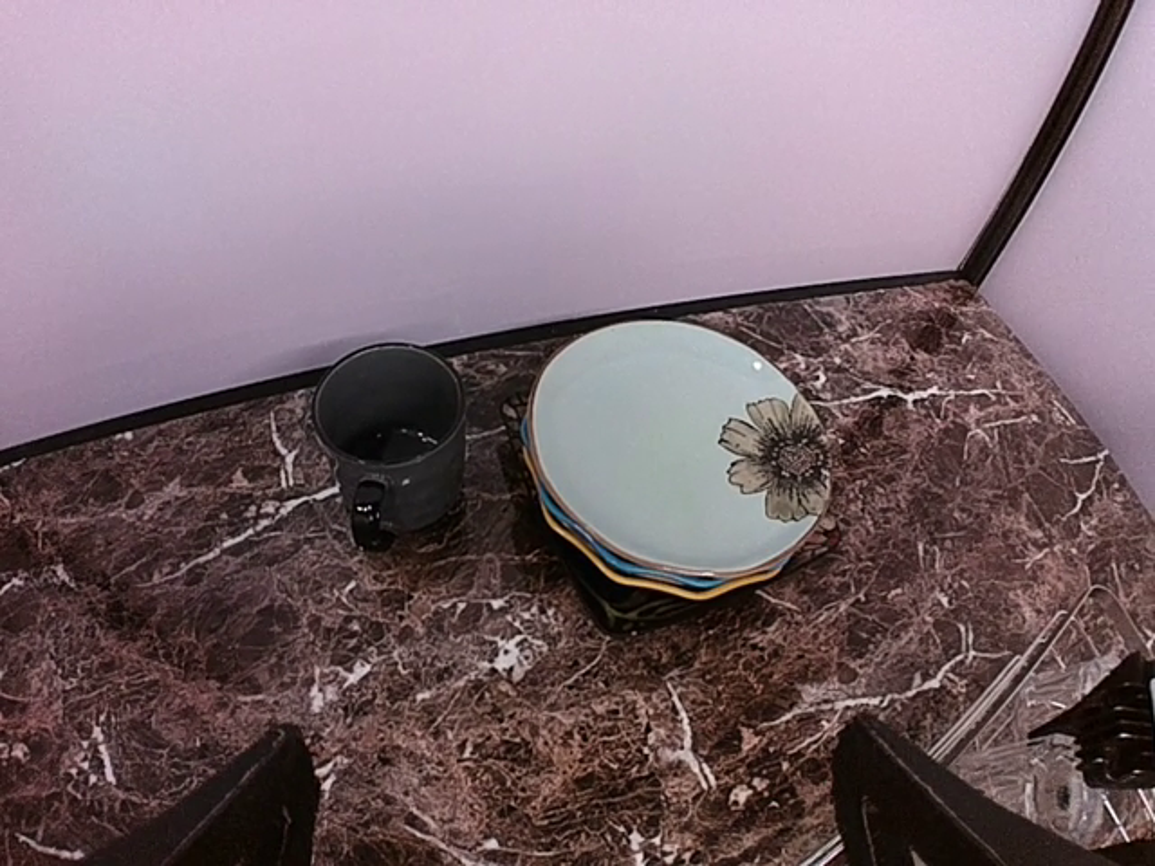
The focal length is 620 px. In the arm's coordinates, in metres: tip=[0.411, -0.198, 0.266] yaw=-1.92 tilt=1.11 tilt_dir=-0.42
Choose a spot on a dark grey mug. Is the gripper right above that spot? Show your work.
Dark grey mug: at (390, 401)
Going straight down, the gripper lands at: (509, 830)
Error right in the image ≈ -0.092 m
Error up in the image ≈ 0.252 m
Image right, in the arm's axes = (cos(yaw), sin(yaw)) = (cos(-1.92), sin(-1.92)) = (-0.342, -0.940)
Image up, in the arm's axes = (-sin(yaw), cos(yaw)) = (0.940, -0.342)
Move = error right * image right + error up * image up = -0.092 * (-0.342, -0.940) + 0.252 * (0.940, -0.342) = (0.268, 0.000) m
Target = tip + move = (0.411, -0.198) + (0.268, 0.000) = (0.679, -0.198) m
Length of the move = sqrt(0.268^2 + 0.000^2) = 0.268 m
Lined up (within 0.02 m)? 0.268 >= 0.02, so no
